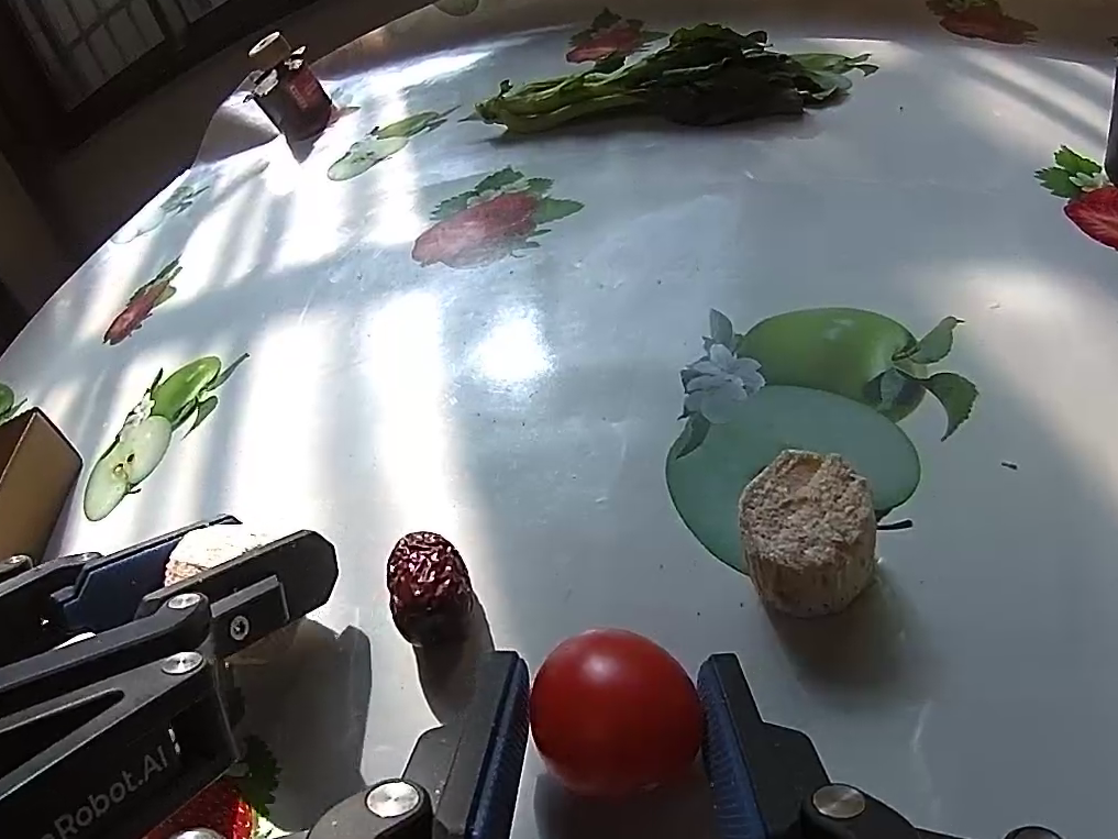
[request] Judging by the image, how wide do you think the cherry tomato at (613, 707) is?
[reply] 3 cm
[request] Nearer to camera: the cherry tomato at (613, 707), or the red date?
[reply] the cherry tomato
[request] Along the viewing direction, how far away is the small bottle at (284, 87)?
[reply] 46 cm
